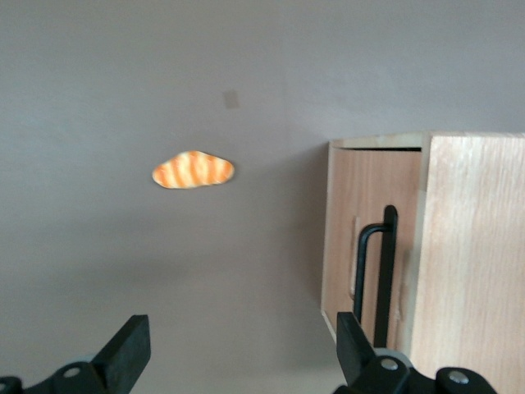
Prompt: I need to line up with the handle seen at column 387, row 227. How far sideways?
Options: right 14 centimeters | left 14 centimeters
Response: right 14 centimeters

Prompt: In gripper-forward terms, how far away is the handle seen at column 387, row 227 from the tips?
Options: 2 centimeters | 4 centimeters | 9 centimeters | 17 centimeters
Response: 17 centimeters

